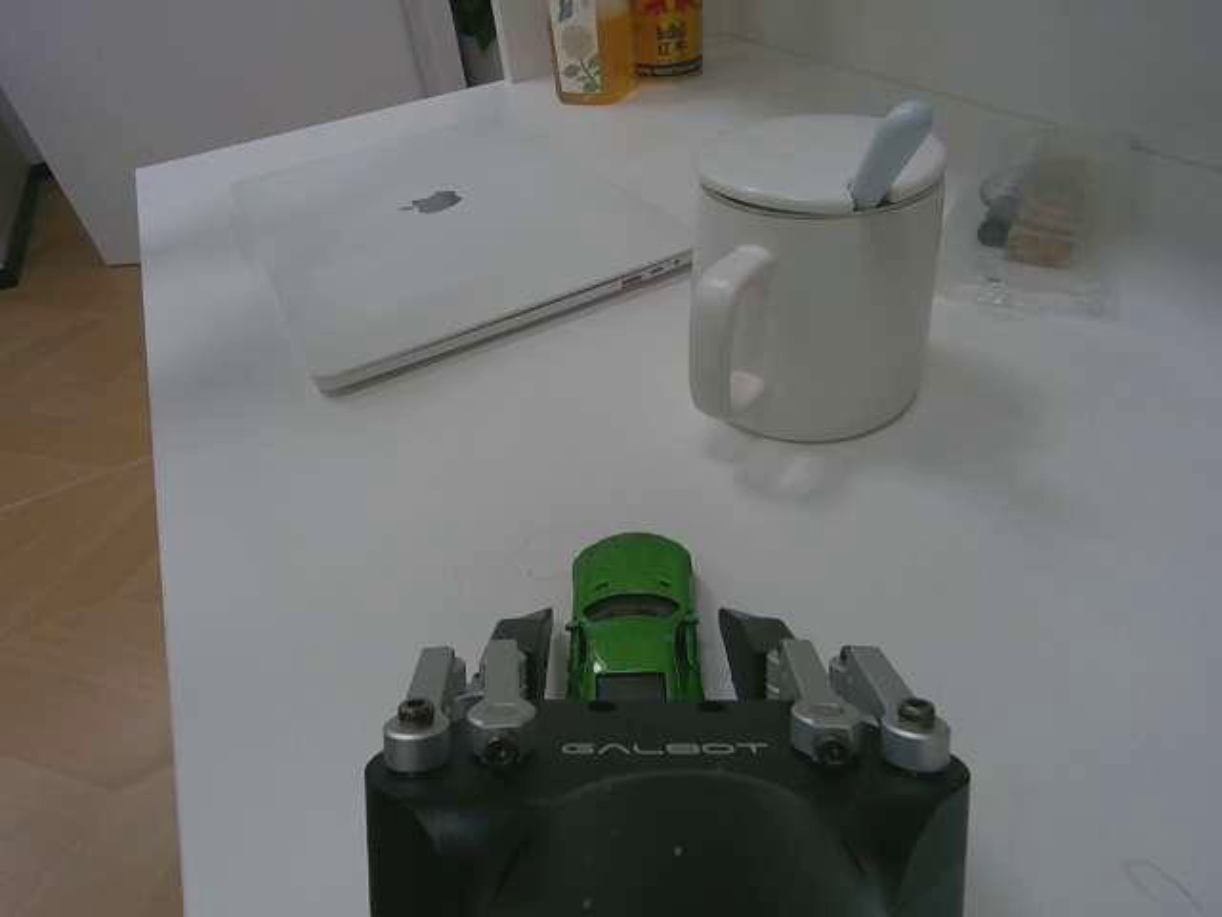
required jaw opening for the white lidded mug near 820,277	0.082 meters.
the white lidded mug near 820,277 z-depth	0.234 meters.
